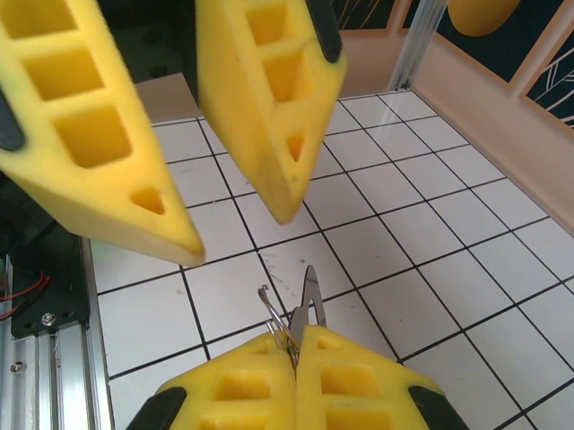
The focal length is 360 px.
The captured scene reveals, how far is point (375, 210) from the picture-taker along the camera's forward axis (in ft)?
1.83

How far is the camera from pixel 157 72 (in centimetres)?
12.3

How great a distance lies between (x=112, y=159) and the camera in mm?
75

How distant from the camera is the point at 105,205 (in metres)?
0.06

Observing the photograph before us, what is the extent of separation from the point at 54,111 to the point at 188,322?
0.37 m

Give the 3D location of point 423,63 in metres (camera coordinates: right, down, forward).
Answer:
(0.323, -0.367, 0.829)

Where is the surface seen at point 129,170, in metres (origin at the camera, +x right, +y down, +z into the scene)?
(-0.029, -0.009, 0.065)

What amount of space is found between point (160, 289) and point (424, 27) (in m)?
0.77

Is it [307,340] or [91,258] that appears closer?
[307,340]

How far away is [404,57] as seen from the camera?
832mm

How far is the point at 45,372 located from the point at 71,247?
0.443 feet

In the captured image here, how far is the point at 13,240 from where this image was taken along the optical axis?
1.085 feet

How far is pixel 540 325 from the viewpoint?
1.515 ft

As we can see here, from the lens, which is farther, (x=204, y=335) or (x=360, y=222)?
(x=360, y=222)

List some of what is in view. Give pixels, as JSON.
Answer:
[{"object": "silvery key", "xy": [309, 291]}]

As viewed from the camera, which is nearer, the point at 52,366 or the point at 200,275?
the point at 52,366

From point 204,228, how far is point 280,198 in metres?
0.42

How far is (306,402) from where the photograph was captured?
0.194 ft
